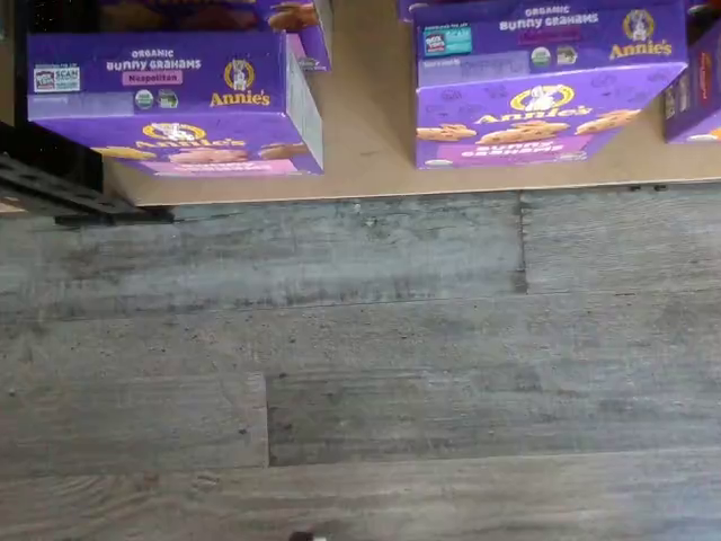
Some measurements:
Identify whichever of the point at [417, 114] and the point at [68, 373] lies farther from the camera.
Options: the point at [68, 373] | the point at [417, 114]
the point at [68, 373]
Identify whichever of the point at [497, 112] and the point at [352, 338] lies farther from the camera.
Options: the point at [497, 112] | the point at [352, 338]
the point at [352, 338]
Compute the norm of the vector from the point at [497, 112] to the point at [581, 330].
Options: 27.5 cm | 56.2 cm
27.5 cm
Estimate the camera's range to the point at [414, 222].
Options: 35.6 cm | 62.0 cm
62.0 cm
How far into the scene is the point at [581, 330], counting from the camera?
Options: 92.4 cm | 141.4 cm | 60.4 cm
60.4 cm
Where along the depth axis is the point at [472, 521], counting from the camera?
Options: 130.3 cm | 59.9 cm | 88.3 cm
59.9 cm
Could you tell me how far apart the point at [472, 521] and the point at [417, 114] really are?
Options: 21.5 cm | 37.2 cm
37.2 cm
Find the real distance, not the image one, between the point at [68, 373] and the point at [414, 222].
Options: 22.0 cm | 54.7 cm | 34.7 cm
34.7 cm
